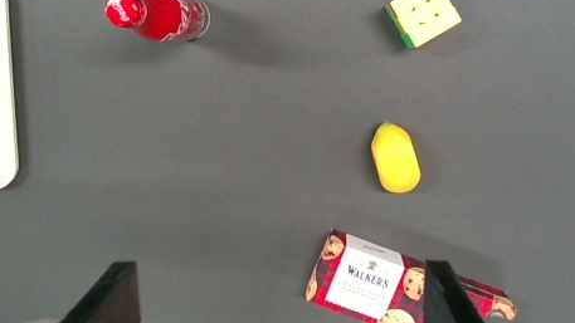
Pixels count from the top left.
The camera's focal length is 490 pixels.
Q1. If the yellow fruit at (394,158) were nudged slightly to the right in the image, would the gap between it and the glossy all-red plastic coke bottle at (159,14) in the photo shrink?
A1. no

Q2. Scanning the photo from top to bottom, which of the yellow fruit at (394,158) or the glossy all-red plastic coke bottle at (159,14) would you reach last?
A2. the yellow fruit

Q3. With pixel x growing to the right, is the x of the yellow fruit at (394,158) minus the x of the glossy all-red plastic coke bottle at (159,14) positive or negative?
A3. positive

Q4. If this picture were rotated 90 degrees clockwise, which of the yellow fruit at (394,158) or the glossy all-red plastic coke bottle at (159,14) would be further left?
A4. the yellow fruit

